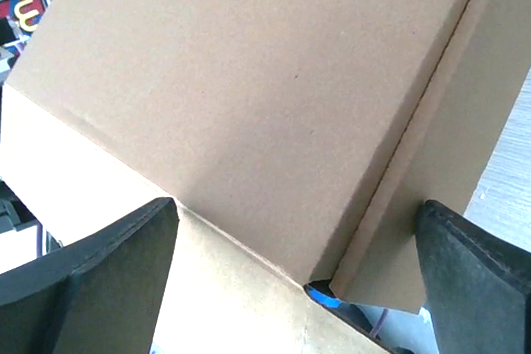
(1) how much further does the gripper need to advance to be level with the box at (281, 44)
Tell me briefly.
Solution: 3.5 centimeters.
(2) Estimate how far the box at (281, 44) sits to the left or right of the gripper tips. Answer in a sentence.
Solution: That's 0.3 centimeters to the left.
